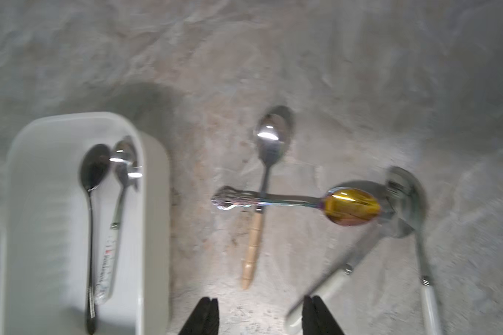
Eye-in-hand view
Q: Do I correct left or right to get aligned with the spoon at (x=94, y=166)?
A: Left
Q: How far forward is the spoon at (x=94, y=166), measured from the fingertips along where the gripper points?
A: Approximately 19.7 cm
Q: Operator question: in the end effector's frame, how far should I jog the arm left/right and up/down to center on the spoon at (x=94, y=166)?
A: 18.9 cm left, then 4.1 cm down
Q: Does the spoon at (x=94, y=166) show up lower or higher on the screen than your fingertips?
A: Higher
